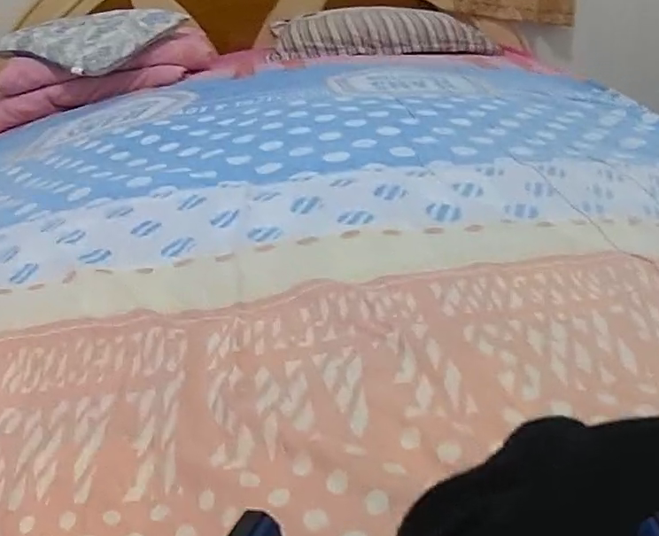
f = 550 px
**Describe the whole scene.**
A bed fills most of the view, covered with a sheet in blue, white, cream and peach bands with dots and other patterns. At the far end are a striped pillow, a patterned pillow on folded pink bedding, and a wooden headboard. Dark objects show at the bottom edge of the photo.

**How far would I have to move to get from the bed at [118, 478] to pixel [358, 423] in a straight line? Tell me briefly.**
Straight line: 5.0 inches.

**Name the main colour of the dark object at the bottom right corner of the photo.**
Black.

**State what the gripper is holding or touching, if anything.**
The gripper doesn't appear to be holding anything, though a black object is close to it at the bottom right.

